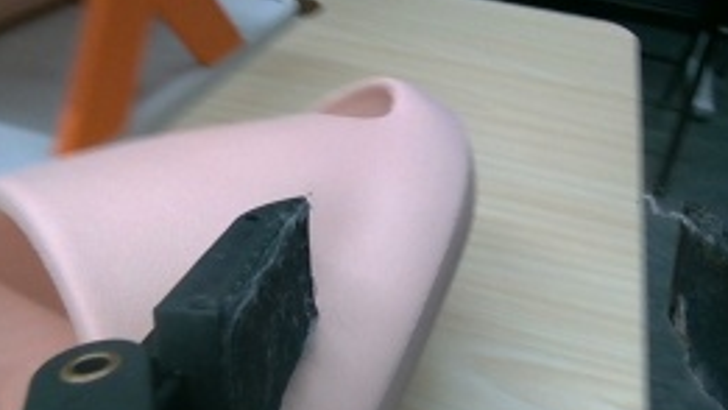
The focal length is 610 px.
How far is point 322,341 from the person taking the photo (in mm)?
107

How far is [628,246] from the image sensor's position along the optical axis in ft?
0.814

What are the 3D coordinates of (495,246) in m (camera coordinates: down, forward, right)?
(0.017, 0.248, 0.055)

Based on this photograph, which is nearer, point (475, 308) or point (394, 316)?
point (394, 316)

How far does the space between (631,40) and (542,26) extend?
66 millimetres

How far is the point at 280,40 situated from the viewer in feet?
1.312

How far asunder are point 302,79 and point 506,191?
0.145 m

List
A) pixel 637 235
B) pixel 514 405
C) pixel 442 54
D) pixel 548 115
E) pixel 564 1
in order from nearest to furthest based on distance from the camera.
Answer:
pixel 514 405 < pixel 637 235 < pixel 548 115 < pixel 442 54 < pixel 564 1

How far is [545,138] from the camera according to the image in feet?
1.035

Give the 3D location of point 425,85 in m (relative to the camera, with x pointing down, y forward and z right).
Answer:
(-0.071, 0.358, 0.037)

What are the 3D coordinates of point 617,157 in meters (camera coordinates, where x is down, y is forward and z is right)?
(-0.025, 0.303, 0.132)

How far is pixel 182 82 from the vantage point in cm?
32.6

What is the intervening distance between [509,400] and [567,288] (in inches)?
2.32

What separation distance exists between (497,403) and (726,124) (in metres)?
1.662

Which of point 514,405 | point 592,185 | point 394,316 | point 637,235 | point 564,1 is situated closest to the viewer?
point 394,316

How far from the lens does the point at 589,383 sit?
0.196m

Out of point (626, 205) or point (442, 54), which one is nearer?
point (626, 205)

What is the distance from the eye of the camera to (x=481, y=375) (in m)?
0.199

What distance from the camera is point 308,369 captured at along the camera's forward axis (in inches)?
4.02

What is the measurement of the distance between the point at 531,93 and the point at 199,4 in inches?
7.45

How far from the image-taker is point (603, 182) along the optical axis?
0.935 ft

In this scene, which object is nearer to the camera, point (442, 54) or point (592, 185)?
point (592, 185)
